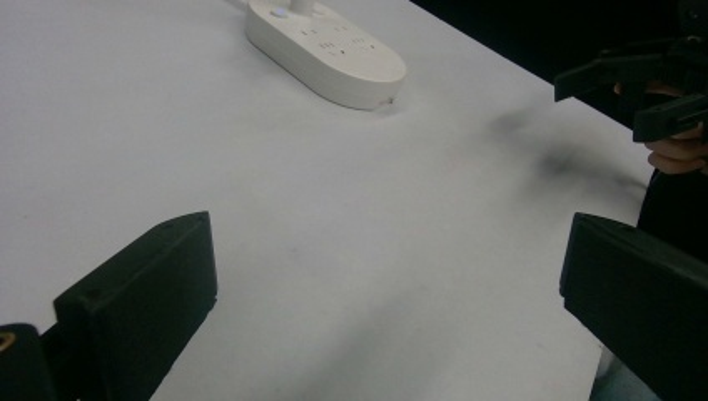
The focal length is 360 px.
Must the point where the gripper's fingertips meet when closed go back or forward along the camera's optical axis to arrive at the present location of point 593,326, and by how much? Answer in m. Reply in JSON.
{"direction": "back", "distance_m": 0.043}

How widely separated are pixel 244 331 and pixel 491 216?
0.198 metres

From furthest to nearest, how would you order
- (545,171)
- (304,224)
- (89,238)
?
1. (545,171)
2. (304,224)
3. (89,238)

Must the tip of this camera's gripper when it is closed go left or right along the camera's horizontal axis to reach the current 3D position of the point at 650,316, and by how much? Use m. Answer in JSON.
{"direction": "right", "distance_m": 0.040}

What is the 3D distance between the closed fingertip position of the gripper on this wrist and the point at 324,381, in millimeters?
91

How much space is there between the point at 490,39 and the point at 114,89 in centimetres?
59.5

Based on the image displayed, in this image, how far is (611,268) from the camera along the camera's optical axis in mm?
67

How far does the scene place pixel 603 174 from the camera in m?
0.382

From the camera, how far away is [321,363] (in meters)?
0.166

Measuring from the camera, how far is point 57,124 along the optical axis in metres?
0.214

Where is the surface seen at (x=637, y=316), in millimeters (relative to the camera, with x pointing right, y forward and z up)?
(49, 62, -20)

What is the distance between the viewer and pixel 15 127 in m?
0.204

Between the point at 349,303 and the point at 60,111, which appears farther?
the point at 60,111

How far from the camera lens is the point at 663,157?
319 millimetres

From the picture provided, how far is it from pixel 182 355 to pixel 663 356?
15.9 centimetres

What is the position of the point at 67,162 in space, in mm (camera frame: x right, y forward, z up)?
(-159, 199, 21)

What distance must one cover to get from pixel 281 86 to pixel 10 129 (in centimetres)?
18.1

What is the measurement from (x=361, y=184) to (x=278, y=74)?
14.2 cm

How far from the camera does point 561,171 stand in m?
0.361

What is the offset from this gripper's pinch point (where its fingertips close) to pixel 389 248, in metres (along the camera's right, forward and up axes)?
(0.013, 0.112, -0.022)

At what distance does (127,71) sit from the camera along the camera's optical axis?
267mm

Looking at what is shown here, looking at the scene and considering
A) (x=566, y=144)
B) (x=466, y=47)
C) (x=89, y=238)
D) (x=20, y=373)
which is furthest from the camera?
(x=466, y=47)

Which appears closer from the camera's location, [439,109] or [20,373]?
[20,373]

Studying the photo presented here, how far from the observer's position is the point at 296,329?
6.83 inches

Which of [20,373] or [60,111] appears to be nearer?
[20,373]

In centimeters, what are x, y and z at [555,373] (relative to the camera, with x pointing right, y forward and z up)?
(11.1, 19.9, -9.6)
